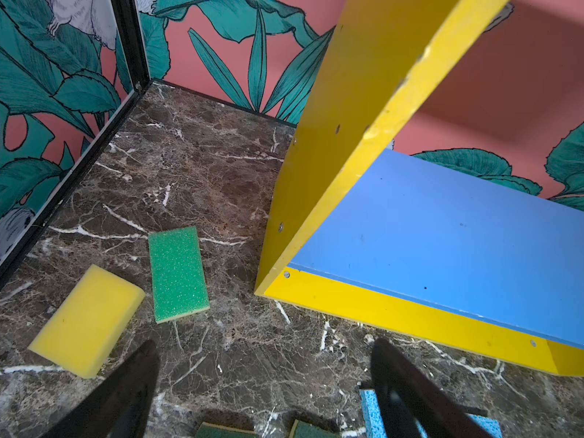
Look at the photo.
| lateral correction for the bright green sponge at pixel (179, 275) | left |
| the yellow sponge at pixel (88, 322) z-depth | 28.4 centimetres |
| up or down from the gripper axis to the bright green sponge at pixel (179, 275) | down |
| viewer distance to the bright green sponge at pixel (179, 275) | 33.9 centimetres |
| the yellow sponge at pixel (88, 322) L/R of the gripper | left |
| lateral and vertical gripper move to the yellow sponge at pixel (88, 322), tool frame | left: 19.8 centimetres; down: 14.7 centimetres |
